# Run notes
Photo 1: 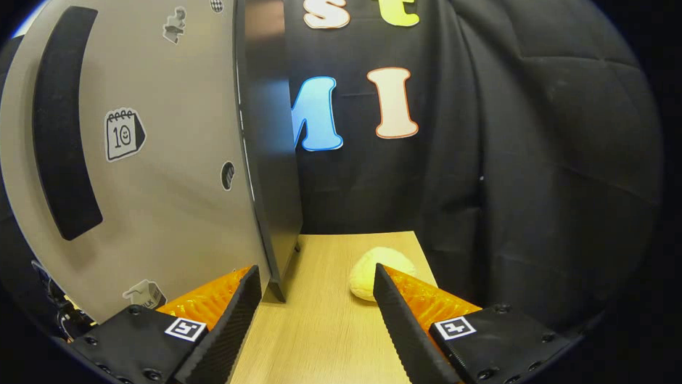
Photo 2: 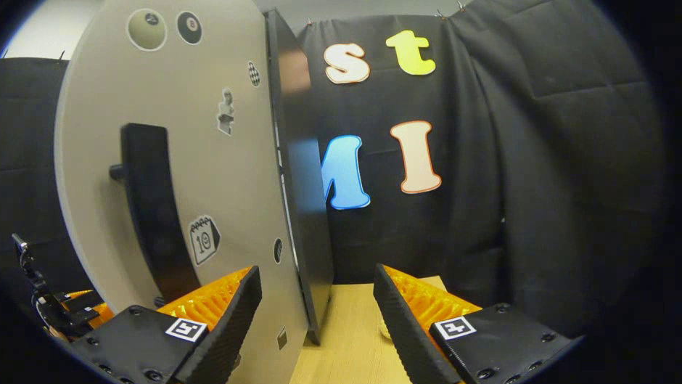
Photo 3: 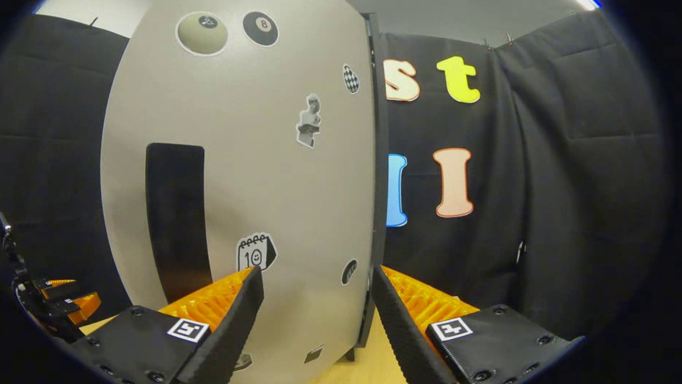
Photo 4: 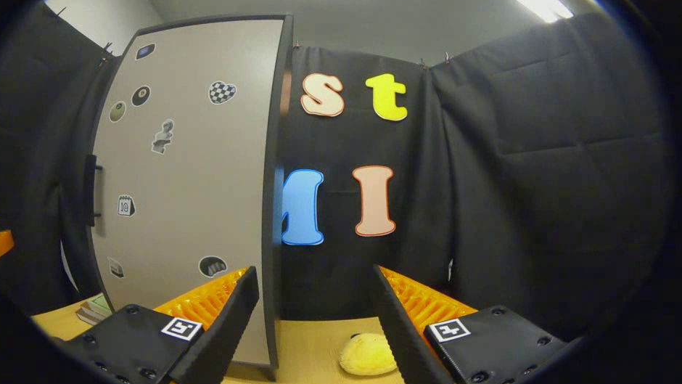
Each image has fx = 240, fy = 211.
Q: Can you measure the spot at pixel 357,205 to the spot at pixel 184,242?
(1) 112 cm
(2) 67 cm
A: 2
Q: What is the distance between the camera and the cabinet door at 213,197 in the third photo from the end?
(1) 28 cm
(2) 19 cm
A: 2
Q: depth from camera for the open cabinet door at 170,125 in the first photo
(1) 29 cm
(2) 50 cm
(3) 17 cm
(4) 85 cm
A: 3
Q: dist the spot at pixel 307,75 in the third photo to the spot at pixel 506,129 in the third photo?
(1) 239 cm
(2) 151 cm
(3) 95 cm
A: 3
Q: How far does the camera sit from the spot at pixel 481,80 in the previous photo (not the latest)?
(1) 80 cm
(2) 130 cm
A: 1
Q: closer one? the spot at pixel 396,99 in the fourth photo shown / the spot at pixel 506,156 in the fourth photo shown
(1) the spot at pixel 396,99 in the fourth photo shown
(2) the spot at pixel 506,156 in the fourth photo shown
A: 2
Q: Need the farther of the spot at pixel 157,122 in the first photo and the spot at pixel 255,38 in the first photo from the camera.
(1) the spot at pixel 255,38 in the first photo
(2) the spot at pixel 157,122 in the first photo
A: 1
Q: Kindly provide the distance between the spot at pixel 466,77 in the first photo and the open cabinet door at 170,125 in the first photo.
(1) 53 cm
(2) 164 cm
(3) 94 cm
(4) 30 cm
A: 3
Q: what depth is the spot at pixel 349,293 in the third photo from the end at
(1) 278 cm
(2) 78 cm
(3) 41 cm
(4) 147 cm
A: 2
